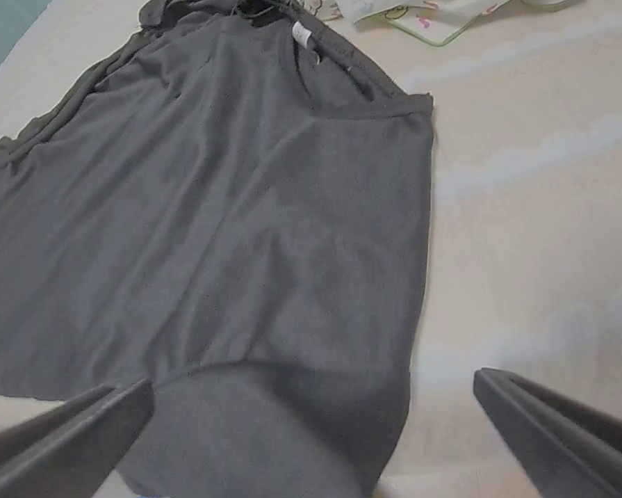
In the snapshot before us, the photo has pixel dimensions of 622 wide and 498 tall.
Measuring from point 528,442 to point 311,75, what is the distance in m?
0.223

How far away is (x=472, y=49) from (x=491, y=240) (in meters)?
0.125

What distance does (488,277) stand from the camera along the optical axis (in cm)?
13.9

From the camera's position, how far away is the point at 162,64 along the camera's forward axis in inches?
11.28

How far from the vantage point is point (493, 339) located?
131mm

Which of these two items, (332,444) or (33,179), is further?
(33,179)

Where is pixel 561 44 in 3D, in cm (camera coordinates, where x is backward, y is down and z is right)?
(-16.1, -11.3, 14.7)

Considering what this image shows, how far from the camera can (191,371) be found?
0.161 meters

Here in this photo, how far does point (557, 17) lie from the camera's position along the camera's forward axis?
16.9 cm

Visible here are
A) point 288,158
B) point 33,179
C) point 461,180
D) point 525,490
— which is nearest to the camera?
point 525,490

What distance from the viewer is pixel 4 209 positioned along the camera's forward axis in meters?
0.316

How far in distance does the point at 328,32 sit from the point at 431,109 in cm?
8.7

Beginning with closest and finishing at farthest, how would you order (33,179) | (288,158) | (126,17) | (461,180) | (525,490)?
1. (525,490)
2. (461,180)
3. (288,158)
4. (33,179)
5. (126,17)

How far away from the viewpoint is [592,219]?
128 millimetres

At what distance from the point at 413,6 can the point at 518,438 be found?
23.5 centimetres

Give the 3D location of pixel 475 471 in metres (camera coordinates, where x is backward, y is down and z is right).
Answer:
(-0.127, 0.090, 0.065)

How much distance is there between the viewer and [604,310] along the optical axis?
11.7cm

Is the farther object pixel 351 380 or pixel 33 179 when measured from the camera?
pixel 33 179

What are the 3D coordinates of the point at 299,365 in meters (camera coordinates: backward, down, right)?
(-0.147, 0.048, -0.004)

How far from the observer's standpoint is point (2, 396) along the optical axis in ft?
0.716

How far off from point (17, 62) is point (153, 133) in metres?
0.818

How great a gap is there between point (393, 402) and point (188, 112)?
9.06 inches
